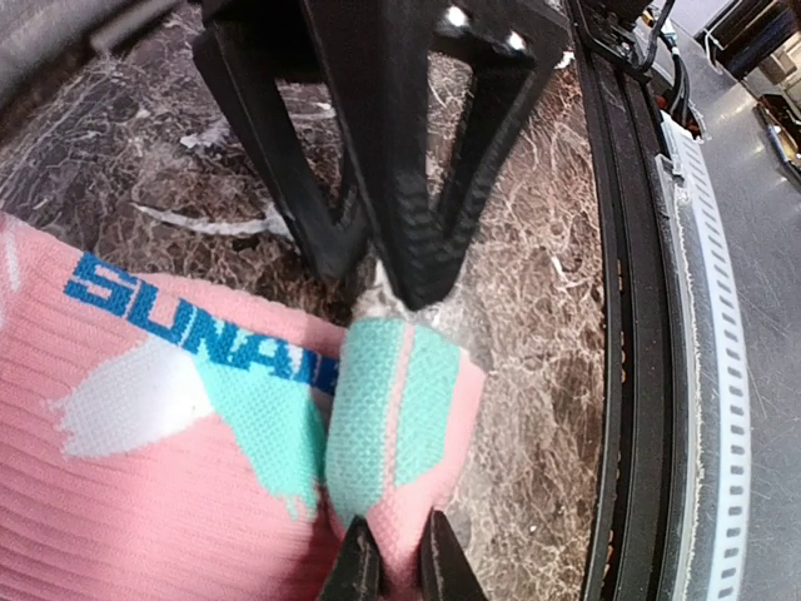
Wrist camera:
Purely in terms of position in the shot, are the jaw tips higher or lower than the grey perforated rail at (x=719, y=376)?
Lower
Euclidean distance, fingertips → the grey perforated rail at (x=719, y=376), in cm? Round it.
Approx. 19 cm
